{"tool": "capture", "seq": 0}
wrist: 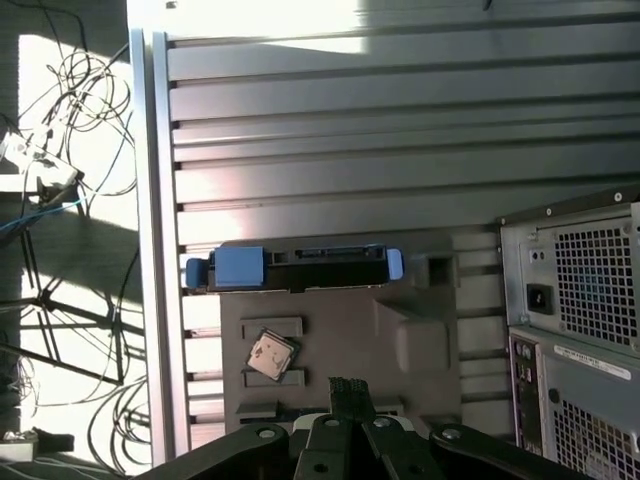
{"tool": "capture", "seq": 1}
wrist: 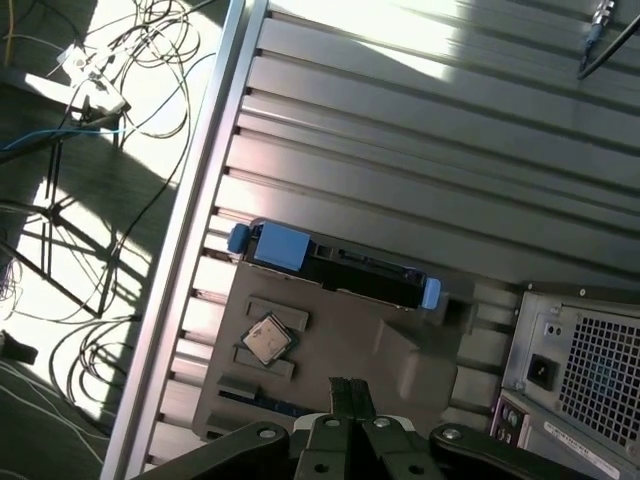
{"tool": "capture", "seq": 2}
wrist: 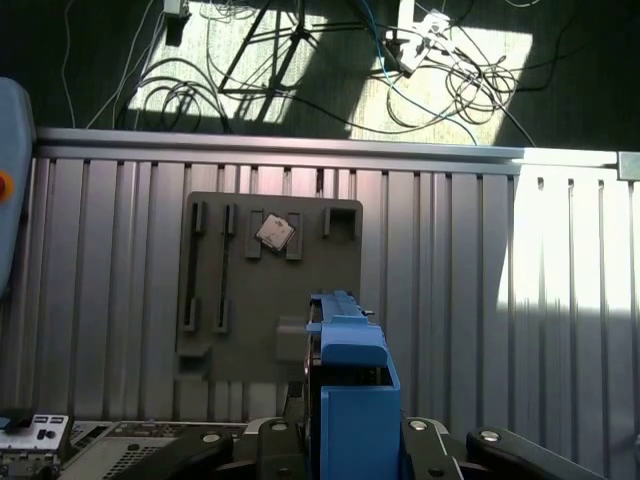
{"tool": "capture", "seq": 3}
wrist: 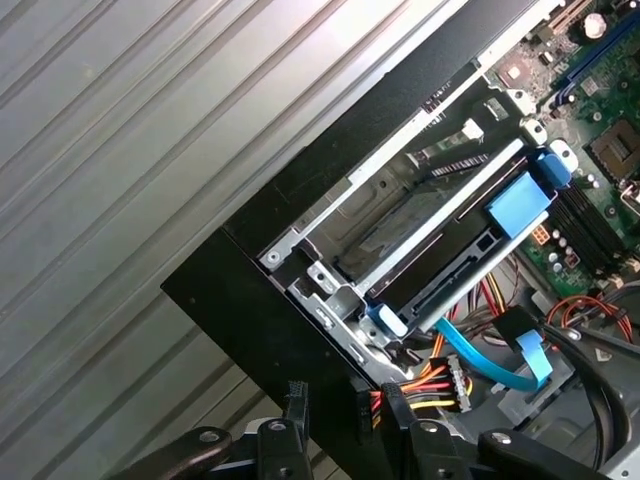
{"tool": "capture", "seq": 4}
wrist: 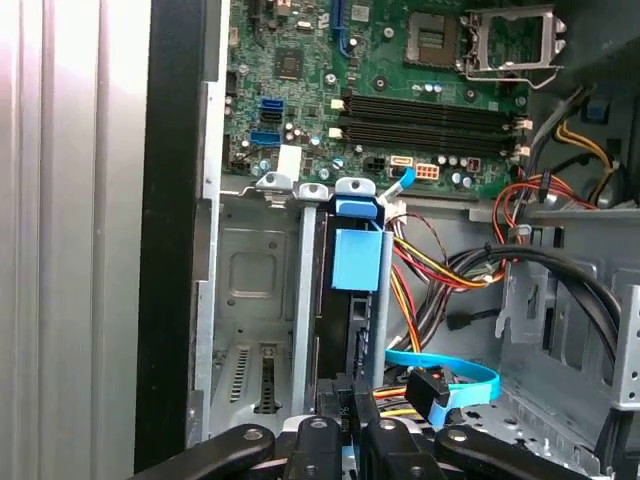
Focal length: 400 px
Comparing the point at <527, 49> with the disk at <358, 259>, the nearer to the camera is the disk at <358, 259>.
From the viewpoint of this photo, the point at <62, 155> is 30.1cm away.
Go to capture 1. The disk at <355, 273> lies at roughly 21.8cm from the camera.
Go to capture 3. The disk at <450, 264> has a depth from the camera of 18.9cm.
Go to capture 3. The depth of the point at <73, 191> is 32.1cm.
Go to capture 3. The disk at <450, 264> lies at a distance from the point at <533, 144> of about 6.9cm.
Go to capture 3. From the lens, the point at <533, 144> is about 18.5cm away.
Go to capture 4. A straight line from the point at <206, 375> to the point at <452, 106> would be 26.8cm long.
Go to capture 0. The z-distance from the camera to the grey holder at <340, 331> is 36.5cm.
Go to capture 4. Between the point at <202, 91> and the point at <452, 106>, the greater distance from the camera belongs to the point at <452, 106>.
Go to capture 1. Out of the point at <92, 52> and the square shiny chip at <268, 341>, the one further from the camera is the point at <92, 52>.
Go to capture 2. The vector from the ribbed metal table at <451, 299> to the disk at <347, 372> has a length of 40.1cm.
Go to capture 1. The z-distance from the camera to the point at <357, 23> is 38.4cm.
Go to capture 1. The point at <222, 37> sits 38.0cm from the camera.
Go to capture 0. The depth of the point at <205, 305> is 37.1cm.
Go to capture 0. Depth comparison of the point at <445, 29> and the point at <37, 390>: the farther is the point at <37, 390>.
